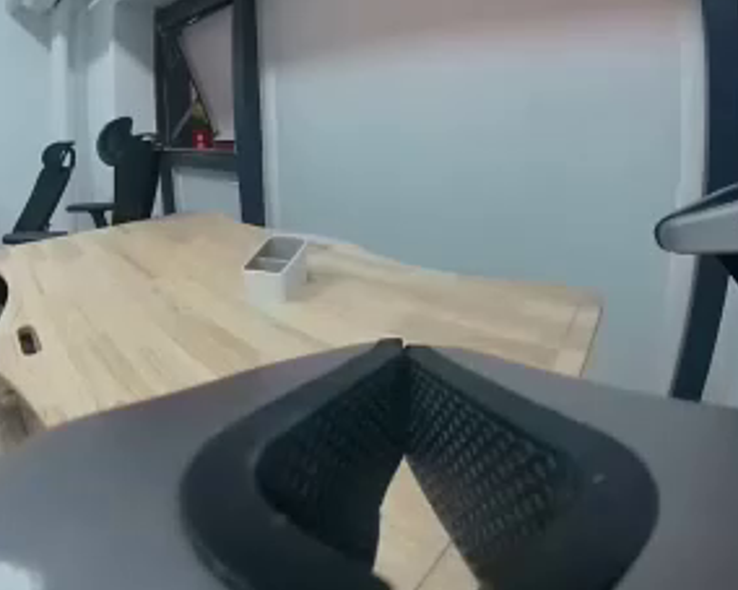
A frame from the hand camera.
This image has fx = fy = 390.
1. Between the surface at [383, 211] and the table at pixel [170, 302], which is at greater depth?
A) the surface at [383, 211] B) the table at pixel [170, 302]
A
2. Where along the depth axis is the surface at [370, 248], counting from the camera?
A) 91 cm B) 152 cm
B
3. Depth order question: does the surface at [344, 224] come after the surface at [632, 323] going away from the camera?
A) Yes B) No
A
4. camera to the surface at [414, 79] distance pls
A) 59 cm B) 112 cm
B
